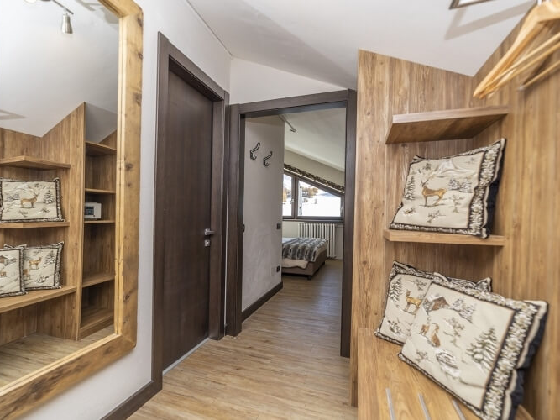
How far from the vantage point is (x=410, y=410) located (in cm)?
86

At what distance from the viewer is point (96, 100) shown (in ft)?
4.26

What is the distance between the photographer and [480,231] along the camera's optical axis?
3.24ft

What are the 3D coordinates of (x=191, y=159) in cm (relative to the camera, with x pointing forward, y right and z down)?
(209, -73, -42)

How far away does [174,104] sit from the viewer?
74.6 inches

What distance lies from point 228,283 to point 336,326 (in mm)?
1224

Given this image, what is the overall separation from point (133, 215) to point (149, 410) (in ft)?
3.82

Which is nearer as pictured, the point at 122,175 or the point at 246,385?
the point at 122,175

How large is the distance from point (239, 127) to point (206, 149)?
0.38 meters

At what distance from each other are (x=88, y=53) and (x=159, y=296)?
1405mm

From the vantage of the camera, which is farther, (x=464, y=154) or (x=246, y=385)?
(x=246, y=385)

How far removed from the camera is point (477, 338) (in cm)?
85

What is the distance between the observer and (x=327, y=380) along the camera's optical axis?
5.88 feet

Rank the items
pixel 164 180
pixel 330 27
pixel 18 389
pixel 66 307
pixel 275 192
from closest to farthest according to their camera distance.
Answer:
1. pixel 18 389
2. pixel 66 307
3. pixel 330 27
4. pixel 164 180
5. pixel 275 192

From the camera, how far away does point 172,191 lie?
1907 mm

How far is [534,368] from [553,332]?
0.59 feet

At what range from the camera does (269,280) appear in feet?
11.2

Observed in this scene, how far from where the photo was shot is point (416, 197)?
1234 millimetres

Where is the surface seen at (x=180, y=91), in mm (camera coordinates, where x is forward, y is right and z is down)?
(1959, -757, -913)

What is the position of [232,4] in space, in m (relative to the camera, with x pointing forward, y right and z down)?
(1.64, -0.30, -1.33)

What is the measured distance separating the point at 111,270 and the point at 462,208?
176cm

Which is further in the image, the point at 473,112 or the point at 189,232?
the point at 189,232

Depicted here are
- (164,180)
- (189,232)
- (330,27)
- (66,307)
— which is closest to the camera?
(66,307)
